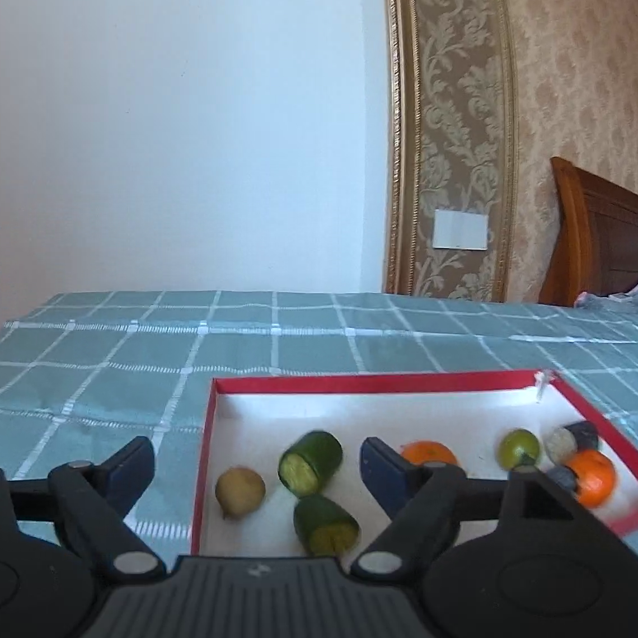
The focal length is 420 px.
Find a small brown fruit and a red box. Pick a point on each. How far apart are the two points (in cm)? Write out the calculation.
Small brown fruit: pixel (240, 490), depth ≈ 21.6 cm
Red box: pixel (382, 383), depth ≈ 32.3 cm
Offset in the image plane ≈ 11.9 cm
Depth offset = 32.3 − 21.6 = 10.7 cm
Distance = √(offset in the image plane² + depth offset²) = √(11.9² + 10.7²) = 16.0 cm
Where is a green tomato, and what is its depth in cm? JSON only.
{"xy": [519, 448], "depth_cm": 23.8}
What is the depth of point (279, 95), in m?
0.75
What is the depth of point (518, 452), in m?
0.24
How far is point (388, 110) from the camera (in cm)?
72.9
